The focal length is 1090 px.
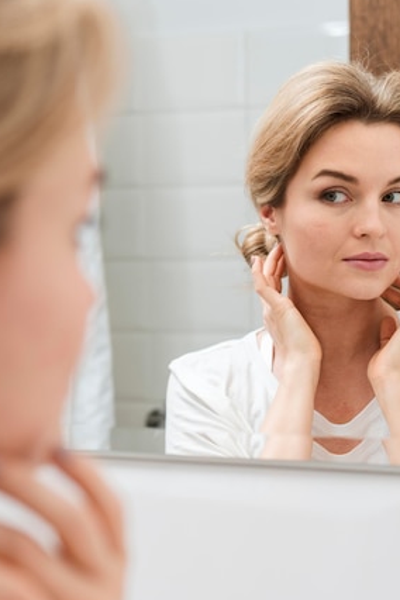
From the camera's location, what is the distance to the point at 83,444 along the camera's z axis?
97 cm

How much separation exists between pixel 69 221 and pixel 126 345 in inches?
21.0

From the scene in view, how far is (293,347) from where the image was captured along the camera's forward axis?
2.86 ft

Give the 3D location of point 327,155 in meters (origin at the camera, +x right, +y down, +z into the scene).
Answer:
(0.10, -0.11, 0.84)

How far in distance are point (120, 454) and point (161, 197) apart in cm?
23

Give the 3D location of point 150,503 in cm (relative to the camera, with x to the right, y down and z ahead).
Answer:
(-4, 18, 93)

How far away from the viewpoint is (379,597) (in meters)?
0.85

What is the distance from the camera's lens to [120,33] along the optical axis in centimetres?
43

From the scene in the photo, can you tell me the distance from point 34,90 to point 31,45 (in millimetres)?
15

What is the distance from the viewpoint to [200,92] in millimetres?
896

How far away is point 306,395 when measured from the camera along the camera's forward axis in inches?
34.2

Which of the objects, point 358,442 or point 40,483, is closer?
point 40,483

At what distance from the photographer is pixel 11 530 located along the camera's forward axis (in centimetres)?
41

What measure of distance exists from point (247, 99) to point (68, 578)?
535 mm

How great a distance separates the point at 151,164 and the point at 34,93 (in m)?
0.54

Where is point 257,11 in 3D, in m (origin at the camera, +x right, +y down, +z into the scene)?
(0.04, -0.23, 0.87)

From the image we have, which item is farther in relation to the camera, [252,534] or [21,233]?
[252,534]

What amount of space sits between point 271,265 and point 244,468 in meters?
0.17

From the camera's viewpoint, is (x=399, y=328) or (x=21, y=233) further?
(x=399, y=328)

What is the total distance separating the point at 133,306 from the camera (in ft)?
3.07

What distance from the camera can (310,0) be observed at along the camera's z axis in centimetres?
86
